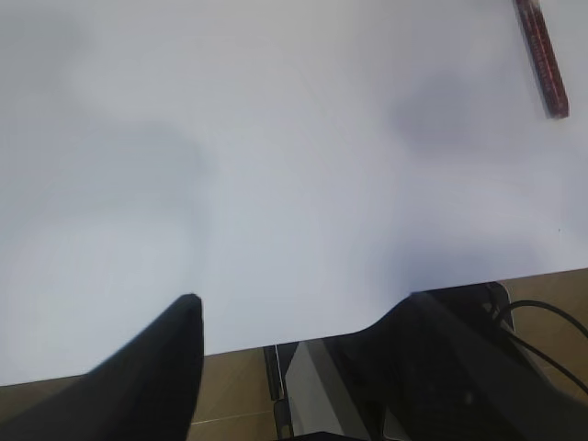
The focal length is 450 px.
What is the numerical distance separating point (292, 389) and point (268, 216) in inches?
26.08

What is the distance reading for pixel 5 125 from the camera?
330mm

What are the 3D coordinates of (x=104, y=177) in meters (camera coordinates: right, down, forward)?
(-0.141, -0.021, 0.337)

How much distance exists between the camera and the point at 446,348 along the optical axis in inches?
3.55

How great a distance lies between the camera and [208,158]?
1.128 feet

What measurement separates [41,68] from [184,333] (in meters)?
0.31

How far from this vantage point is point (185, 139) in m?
0.34

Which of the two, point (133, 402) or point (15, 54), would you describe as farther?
point (15, 54)

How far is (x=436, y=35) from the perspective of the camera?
14.16 inches

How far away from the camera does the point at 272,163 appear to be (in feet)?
1.14

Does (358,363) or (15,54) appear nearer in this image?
(15,54)

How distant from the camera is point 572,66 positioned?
370 mm

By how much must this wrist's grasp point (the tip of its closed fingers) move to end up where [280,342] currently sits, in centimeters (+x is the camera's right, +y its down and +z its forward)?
(-1.3, 7.3, 22.8)

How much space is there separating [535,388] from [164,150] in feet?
1.01

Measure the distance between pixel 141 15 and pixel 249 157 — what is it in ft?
0.43

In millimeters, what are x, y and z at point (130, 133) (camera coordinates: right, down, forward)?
(-121, -54, 338)

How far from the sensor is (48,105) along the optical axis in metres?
0.33

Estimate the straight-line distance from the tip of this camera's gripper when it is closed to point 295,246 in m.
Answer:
0.23

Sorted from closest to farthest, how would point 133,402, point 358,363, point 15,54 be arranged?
1. point 133,402
2. point 15,54
3. point 358,363

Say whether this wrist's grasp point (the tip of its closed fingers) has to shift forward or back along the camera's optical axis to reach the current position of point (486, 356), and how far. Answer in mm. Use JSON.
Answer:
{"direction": "back", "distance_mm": 34}

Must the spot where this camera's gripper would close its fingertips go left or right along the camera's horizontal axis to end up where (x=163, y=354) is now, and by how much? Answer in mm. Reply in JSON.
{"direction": "left", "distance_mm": 28}

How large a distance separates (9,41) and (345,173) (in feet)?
0.87

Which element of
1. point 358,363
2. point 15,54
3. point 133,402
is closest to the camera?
point 133,402

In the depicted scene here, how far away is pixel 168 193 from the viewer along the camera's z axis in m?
0.34

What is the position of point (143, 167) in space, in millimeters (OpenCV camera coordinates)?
(-112, -29, 339)

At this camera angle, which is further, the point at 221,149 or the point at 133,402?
the point at 221,149

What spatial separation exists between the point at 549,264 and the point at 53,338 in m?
0.39
